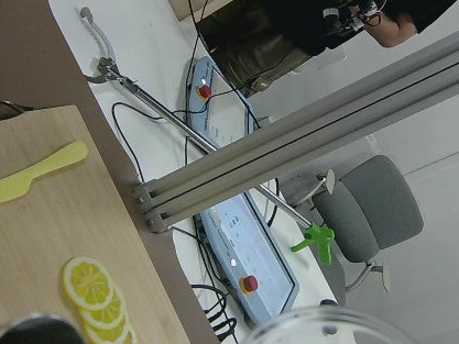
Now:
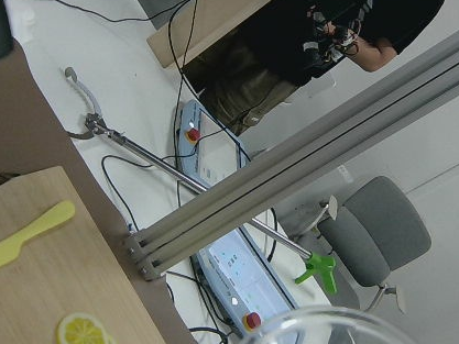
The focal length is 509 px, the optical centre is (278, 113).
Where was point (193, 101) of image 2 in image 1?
[206, 58]
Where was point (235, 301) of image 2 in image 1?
[233, 263]
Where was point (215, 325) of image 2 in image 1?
[212, 284]
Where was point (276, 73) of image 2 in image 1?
[291, 39]
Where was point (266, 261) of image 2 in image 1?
[266, 225]
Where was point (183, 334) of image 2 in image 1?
[186, 291]
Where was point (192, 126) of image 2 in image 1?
[203, 83]
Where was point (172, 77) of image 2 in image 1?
[186, 31]
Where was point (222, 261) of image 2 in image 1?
[224, 221]
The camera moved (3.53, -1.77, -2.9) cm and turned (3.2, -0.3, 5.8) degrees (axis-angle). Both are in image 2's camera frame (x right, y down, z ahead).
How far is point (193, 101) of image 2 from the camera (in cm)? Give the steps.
Same point in image 1: (206, 58)
Lens distortion: small
With the camera's turn undone = (206, 58) rotated by (-3.2, 0.3, -5.8) degrees = (205, 94)
Parallax in x = 205 − 193 = 12 px
Pixels from centre = 205 − 278 = -73 px
Depth = (focal length × move right − pixels from centre × move ahead) ÷ parallax = (509 × 3.53 − (-73) × (-2.9)) ÷ 12 = (1796.77 − 211.7) ÷ 12 = 1585.07 ÷ 12 = 132.1 cm
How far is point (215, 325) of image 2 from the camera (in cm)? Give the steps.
Same point in image 1: (212, 284)
Lens distortion: small
With the camera's turn undone = (212, 284) rotated by (-3.2, 0.3, -5.8) degrees = (233, 322)
Parallax in x = 233 − 215 = 18 px
Pixels from centre = 233 − 278 = -45 px
Depth = (focal length × move right − pixels from centre × move ahead) ÷ parallax = (509 × 3.53 − (-45) × (-2.9)) ÷ 18 = (1796.77 − 130.5) ÷ 18 = 1666.27 ÷ 18 = 92.6 cm
